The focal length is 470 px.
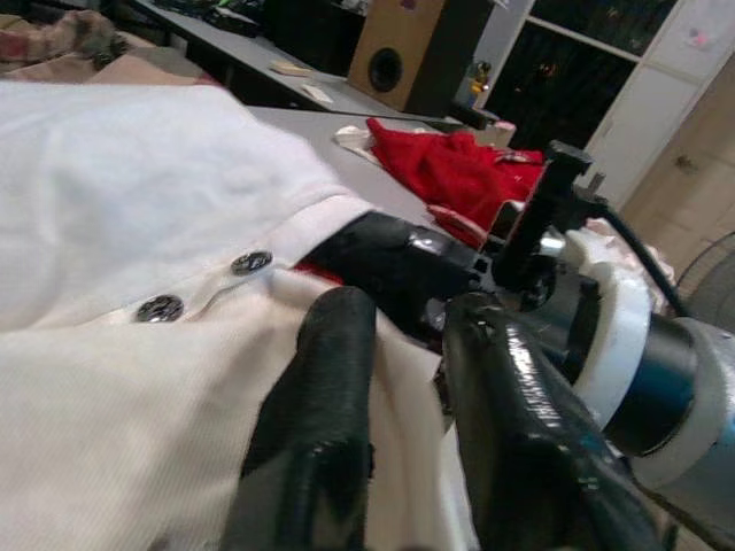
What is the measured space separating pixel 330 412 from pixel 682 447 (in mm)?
136

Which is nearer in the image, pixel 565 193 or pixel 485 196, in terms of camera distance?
pixel 565 193

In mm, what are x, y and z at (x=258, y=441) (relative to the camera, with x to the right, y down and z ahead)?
(-15, 22, 62)

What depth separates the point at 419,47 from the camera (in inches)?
42.59

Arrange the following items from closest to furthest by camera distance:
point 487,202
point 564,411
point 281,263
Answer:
point 564,411 → point 281,263 → point 487,202

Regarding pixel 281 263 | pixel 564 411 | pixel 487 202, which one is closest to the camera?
pixel 564 411

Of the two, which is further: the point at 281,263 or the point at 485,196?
the point at 485,196

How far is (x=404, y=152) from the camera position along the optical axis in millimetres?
780

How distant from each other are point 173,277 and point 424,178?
2.145 feet

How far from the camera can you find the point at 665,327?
152 mm

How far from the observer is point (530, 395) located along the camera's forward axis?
0.064m

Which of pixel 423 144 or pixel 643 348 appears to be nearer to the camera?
pixel 643 348

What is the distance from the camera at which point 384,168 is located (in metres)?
0.775

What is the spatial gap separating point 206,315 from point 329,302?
42 mm

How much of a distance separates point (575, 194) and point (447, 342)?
0.120 metres

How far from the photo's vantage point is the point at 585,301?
15.6cm

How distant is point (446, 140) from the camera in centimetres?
82.4

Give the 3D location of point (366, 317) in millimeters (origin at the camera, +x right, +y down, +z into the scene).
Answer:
(-1, 8, 87)

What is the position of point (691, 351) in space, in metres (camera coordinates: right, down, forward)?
(0.102, 0.024, 0.149)

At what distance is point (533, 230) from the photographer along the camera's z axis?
0.580 ft

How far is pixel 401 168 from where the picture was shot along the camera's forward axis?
75.8 cm

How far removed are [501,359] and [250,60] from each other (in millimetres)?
1117

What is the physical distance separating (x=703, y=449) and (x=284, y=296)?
0.133 metres
